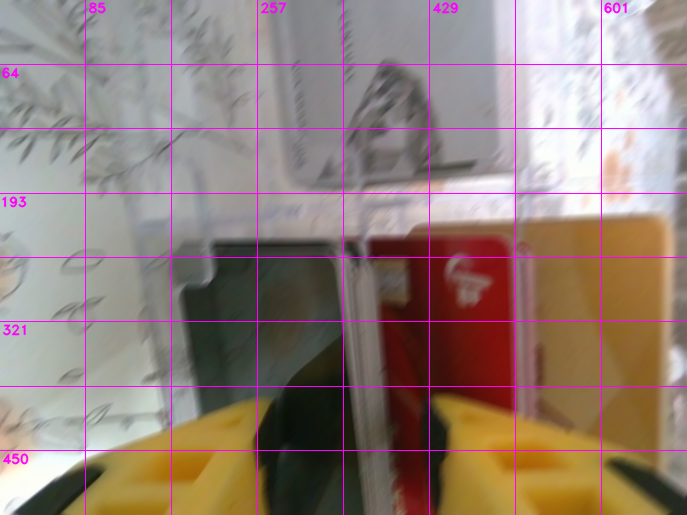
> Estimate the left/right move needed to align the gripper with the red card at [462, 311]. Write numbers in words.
twenty-three millimetres to the right
